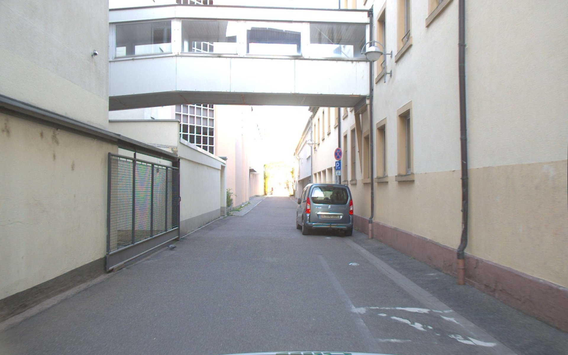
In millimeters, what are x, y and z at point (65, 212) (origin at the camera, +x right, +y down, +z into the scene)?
(-3082, 493, 6586)

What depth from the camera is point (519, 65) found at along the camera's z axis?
6123mm

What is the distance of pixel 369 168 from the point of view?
1733cm

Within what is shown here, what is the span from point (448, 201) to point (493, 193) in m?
1.81

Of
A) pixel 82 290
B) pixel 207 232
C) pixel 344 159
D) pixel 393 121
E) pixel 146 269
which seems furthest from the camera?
pixel 344 159

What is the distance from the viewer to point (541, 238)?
221 inches

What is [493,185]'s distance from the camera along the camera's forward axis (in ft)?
22.7

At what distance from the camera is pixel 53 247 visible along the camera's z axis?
20.4ft

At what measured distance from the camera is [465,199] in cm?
783

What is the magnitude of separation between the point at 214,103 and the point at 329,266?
9006mm

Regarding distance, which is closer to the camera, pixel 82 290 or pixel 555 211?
pixel 555 211

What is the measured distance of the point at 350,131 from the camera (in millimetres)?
20826

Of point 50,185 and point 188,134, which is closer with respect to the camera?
point 50,185

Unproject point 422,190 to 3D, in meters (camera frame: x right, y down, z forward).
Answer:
(2.92, 0.34, 10.42)

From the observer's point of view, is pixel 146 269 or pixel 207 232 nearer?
pixel 146 269

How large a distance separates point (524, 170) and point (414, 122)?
16.3 ft

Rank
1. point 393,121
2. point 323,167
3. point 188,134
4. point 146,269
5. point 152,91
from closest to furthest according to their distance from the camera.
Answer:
point 146,269
point 393,121
point 152,91
point 188,134
point 323,167

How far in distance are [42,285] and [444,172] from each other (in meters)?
6.84

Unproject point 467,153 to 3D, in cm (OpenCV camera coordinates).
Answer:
(284, -32, 758)

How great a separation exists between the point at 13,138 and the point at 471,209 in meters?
6.59

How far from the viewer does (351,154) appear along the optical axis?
20.8 meters

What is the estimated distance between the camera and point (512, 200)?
6.36m

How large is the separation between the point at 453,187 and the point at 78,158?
6.23 metres
